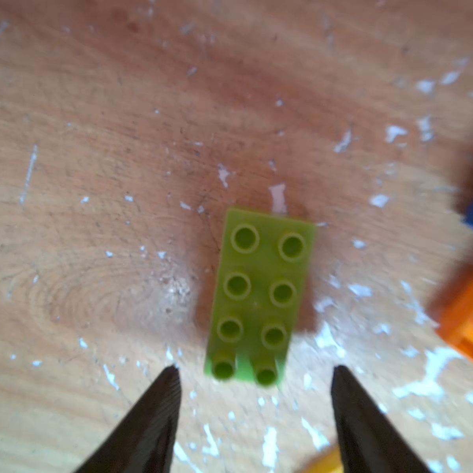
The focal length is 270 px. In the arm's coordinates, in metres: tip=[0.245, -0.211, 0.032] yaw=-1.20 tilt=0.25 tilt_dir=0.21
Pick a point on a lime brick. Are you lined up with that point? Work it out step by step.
Lime brick: at (260, 295)
Where the gripper would land: (253, 378)
Error right in the picture ~ 0.003 m
Error up in the picture ~ 0.029 m
Picture right, in the arm's axes = (cos(yaw), sin(yaw)) = (cos(-1.20), sin(-1.20)) = (0.362, -0.932)
Picture up, in the arm's axes = (-sin(yaw), cos(yaw)) = (0.932, 0.362)
Move = error right * picture right + error up * picture up = 0.003 * (0.362, -0.932) + 0.029 * (0.932, 0.362) = (0.028, 0.008) m
Target = tip + move = (0.245, -0.211) + (0.028, 0.008) = (0.273, -0.203) m
Distance to move = sqrt(0.028**2 + 0.008**2) = 0.029 m
Lined up (within 0.02 m)? 0.029 >= 0.02, so no
